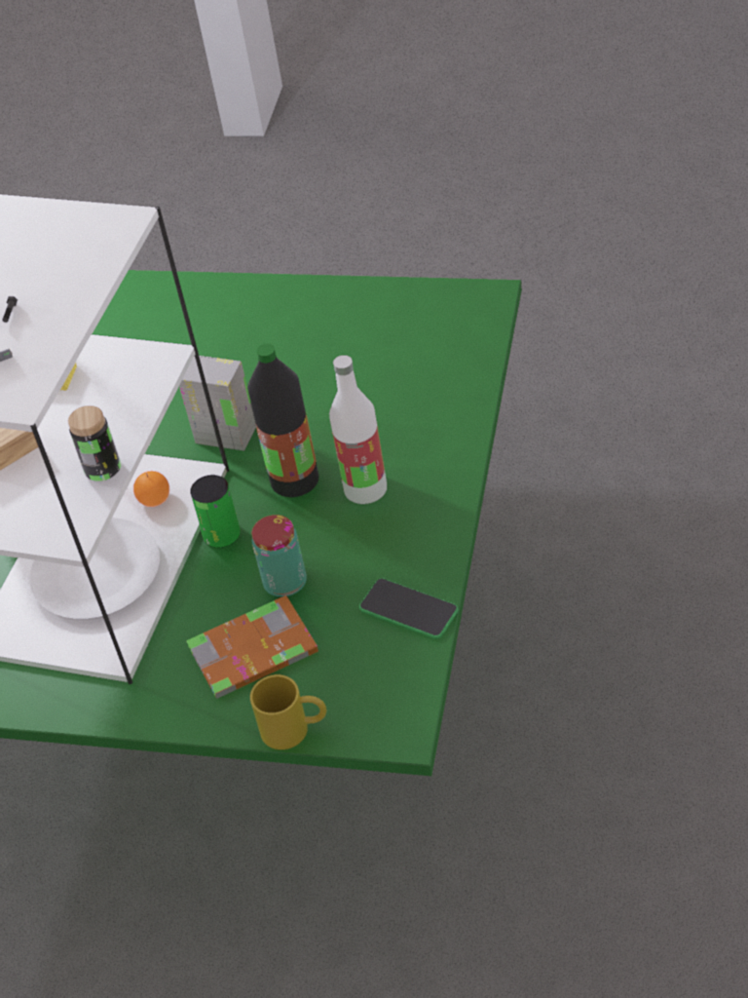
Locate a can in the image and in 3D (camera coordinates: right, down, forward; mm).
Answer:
(215, 511), at (-266, 20, 2810)

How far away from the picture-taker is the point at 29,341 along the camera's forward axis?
2.40 metres

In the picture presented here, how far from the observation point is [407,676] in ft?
8.68

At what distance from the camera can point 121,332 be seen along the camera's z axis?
3.30 metres

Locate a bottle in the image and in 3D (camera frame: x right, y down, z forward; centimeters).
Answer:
(282, 425), at (-15.3, -12.4, 281.3)

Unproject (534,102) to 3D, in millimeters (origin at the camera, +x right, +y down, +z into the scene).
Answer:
(462, -1141, 4811)

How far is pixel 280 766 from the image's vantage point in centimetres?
335.8

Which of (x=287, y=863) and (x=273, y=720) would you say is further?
(x=287, y=863)

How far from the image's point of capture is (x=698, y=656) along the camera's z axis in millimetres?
3418

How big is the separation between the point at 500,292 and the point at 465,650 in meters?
0.76

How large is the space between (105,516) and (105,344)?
1.308 ft

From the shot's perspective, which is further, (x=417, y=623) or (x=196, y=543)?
(x=196, y=543)

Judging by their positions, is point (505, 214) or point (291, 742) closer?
point (291, 742)

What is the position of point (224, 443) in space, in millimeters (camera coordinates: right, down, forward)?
(-272, -100, 3038)

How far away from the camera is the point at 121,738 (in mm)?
2631

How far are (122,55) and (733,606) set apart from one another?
2849 millimetres

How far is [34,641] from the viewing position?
276.9 cm

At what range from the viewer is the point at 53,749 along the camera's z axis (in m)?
3.45

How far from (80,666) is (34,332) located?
0.60 m
